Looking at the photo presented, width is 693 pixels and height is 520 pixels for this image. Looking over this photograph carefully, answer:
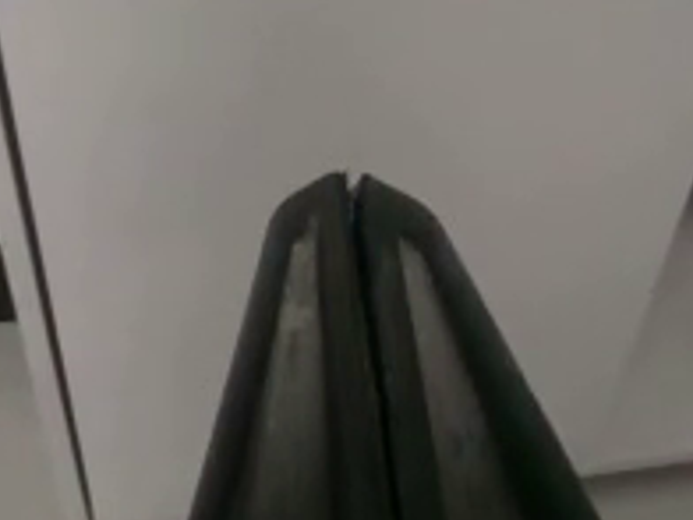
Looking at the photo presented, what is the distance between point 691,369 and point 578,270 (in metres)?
0.183

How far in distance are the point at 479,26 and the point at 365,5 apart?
0.037m

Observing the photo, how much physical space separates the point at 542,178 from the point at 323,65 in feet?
0.317

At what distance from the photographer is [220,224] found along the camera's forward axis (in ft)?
1.235

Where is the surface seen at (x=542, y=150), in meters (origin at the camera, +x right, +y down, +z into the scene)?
(0.063, -0.037, 0.387)

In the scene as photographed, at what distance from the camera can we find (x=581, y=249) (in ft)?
1.403

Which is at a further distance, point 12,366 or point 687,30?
point 12,366

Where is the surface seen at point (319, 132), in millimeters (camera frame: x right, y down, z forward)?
(-10, -40, 359)

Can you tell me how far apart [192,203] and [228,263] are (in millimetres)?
32

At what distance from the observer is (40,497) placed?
0.660 m

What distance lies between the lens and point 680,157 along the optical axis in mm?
405

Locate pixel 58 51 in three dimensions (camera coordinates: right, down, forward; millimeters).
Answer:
(-81, -58, 315)

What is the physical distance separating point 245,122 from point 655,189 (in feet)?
0.506

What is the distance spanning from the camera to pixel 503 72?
0.359 metres

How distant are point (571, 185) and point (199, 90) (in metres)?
0.139

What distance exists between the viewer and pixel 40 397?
418mm

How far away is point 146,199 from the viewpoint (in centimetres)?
36.1

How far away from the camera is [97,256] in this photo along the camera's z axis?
374 mm

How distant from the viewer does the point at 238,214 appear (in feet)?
1.232
